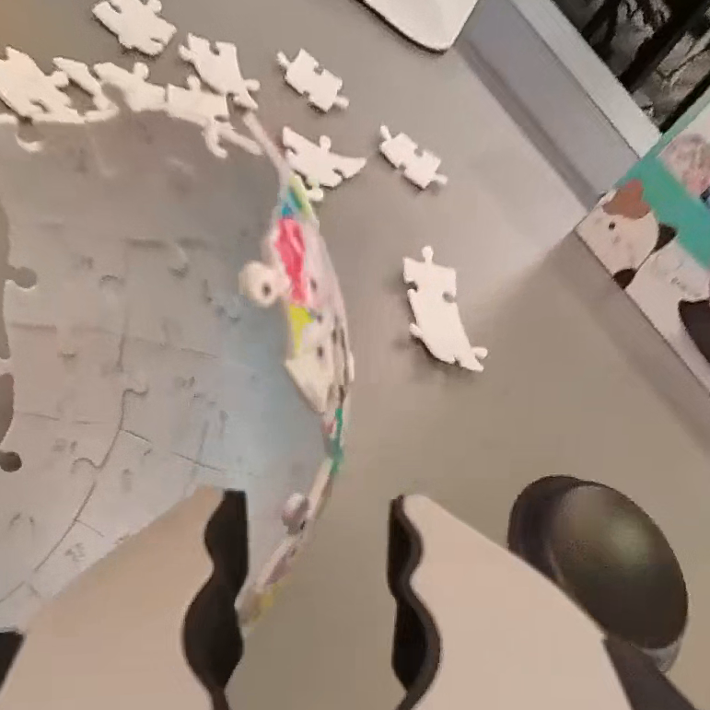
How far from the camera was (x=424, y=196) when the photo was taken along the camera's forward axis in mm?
397

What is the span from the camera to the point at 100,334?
192 mm

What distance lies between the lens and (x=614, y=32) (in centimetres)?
286.5

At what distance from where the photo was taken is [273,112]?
0.370 meters

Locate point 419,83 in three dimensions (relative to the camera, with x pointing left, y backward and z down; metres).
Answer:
(-0.032, -0.463, -0.136)

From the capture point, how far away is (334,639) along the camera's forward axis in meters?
0.213

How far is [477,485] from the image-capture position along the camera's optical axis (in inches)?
11.45

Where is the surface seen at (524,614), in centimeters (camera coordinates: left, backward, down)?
(-2.2, -9.3, 3.4)

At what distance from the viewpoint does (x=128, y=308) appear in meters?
0.190

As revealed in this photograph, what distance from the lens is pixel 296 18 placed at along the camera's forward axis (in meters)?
0.430

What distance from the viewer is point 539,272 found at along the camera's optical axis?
0.413m
